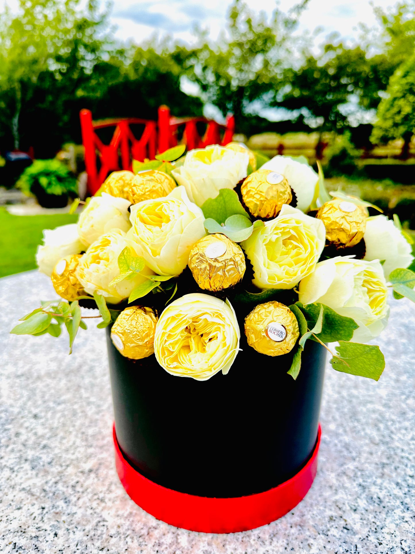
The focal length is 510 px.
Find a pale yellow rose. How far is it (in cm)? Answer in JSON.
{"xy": [166, 231], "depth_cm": 27.5}
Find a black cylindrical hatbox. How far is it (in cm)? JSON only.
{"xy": [218, 421], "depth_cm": 31.5}
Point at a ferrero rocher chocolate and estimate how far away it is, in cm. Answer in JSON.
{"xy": [216, 262], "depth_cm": 26.3}
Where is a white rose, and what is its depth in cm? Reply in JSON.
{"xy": [350, 292], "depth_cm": 28.2}
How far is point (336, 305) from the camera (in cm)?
28.7
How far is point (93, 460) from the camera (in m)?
0.429
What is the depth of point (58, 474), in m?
0.413
